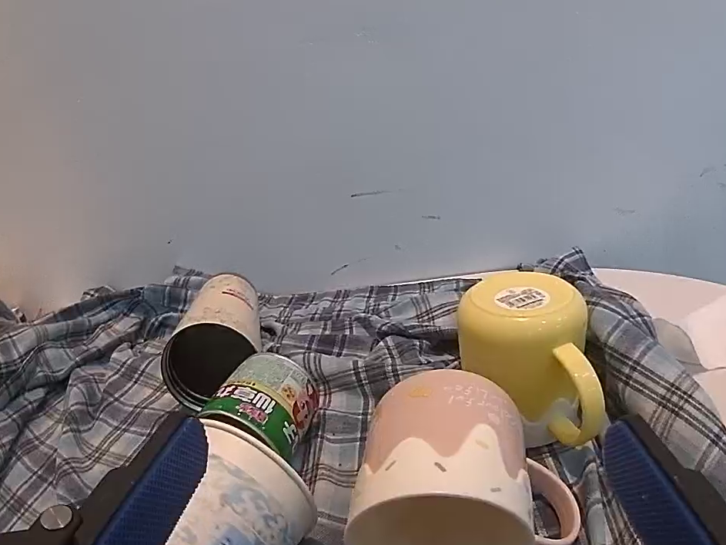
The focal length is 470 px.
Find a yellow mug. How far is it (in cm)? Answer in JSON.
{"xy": [523, 355], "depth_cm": 26.2}
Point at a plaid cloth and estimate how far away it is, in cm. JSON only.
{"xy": [42, 421], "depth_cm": 35.9}
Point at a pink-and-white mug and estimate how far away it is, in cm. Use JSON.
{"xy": [443, 498], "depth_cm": 16.7}
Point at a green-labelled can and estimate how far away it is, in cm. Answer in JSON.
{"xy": [265, 402], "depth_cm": 28.0}
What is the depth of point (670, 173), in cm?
53.0
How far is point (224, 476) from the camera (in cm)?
18.6
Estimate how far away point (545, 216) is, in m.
0.551
